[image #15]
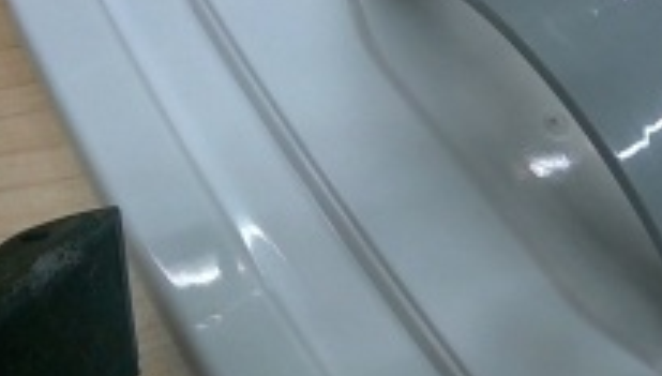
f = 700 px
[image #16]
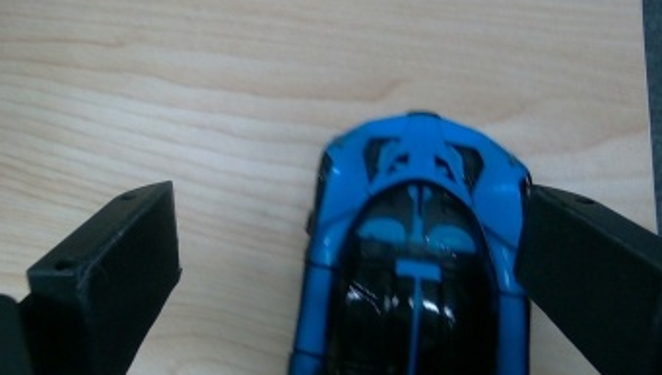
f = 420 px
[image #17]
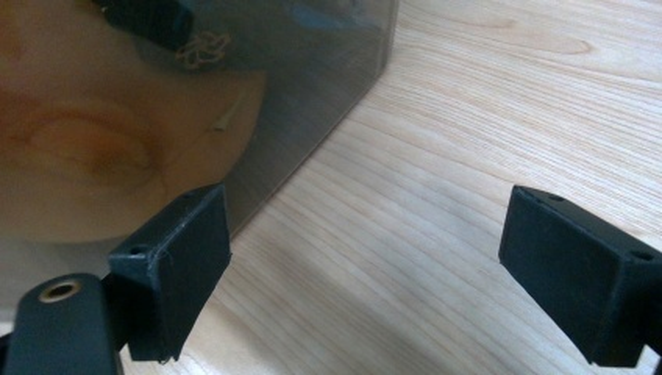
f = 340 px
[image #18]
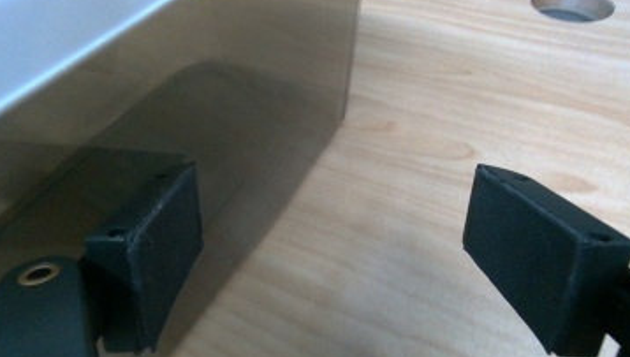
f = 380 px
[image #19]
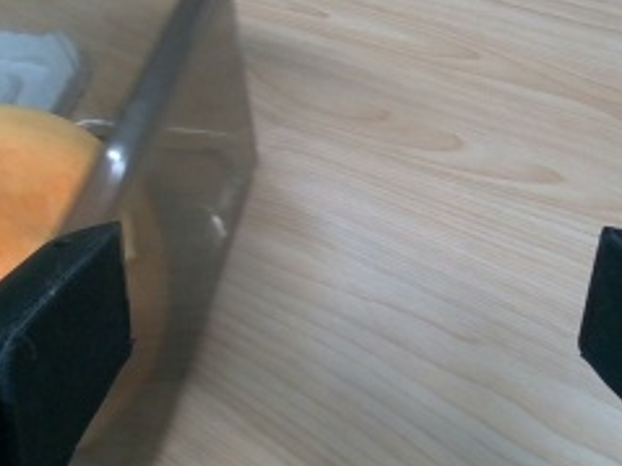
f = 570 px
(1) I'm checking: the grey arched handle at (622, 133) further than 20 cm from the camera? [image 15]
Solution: No.
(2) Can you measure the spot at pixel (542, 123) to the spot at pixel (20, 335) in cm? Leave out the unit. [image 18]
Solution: 22.4
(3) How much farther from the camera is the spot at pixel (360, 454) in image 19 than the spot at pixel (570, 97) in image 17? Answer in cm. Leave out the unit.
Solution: 5.2
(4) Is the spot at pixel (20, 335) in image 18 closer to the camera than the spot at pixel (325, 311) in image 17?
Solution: Yes.
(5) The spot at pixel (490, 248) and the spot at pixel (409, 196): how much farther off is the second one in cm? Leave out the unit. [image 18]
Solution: 8.3
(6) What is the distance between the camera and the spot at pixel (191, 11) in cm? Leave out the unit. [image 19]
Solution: 16.6
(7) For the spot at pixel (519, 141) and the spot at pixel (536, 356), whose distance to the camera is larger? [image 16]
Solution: spot at pixel (519, 141)
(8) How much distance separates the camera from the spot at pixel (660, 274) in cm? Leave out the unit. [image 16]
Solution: 6.5
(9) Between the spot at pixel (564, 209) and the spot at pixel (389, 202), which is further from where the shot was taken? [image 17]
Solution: spot at pixel (389, 202)
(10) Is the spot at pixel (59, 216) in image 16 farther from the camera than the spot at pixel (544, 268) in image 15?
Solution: Yes.
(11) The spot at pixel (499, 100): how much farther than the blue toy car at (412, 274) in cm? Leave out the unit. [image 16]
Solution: 5.3
